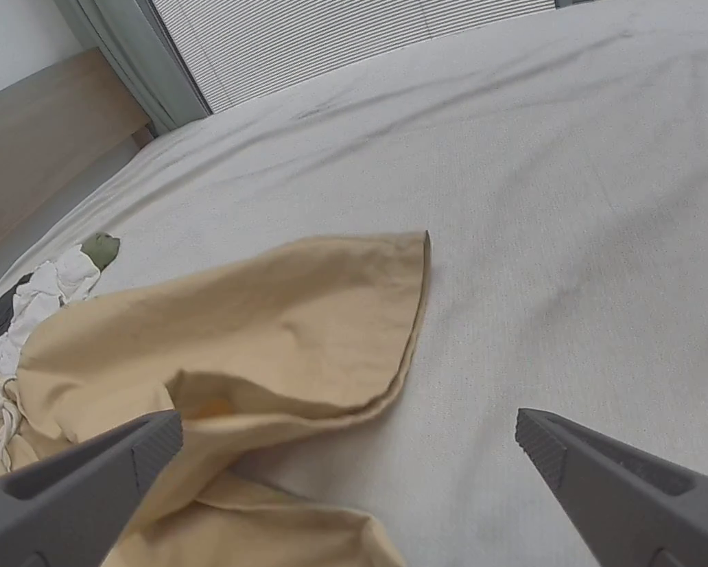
What's the distance from my viewpoint to the spot at [248, 19]?
[A] 1.863 meters
[B] 1.040 meters

B

I'd like to know which is nearer the camera: the spot at [346, 269] or the spot at [606, 301].
[A] the spot at [346, 269]
[B] the spot at [606, 301]

B

Checking: how far is the spot at [149, 68] from my camera right now?
[A] 0.535 meters
[B] 1.064 meters

B

For this image, determine the depth of the spot at [295, 314].
[A] 0.253 meters
[B] 0.359 meters

A

how far is the spot at [606, 301] from the spot at [381, 109] in real life
[A] 0.930 meters
[B] 0.448 meters
[C] 0.216 meters

B

Relative to the camera, is the spot at [493, 375] nearer than the spot at [381, 109]?
[A] Yes
[B] No

A

